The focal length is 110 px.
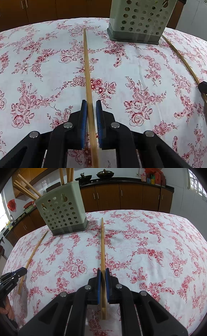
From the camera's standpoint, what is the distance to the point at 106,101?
0.451 feet

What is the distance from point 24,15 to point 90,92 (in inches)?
55.97

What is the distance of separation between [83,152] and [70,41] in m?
0.193

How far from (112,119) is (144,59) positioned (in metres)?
0.147

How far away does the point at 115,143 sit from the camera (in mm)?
70

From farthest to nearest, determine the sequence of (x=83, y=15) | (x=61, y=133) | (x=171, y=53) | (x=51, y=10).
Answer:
(x=83, y=15) → (x=51, y=10) → (x=171, y=53) → (x=61, y=133)

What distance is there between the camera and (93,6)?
1058mm

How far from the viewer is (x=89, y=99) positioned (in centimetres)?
13.4

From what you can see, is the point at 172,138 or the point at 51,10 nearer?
the point at 172,138

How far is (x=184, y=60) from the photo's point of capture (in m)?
0.222

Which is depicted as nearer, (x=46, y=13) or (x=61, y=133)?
(x=61, y=133)

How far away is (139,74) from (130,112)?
6.8 cm

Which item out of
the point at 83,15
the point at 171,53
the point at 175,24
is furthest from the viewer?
the point at 175,24

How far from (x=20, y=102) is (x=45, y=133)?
0.080 meters

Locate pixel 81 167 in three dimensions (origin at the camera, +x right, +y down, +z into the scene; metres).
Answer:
(-0.019, 0.086, 0.088)

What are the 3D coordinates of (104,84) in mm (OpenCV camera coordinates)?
(2, 1, 152)

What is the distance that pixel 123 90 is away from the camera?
15.0cm

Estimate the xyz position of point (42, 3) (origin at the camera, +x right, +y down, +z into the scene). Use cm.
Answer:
(-65.1, -89.4, 84.3)

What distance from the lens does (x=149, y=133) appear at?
0.070m

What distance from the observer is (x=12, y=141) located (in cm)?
8.5

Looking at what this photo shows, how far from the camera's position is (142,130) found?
12.0 cm

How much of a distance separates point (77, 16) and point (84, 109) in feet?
4.400

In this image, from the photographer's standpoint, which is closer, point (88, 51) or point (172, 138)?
point (172, 138)
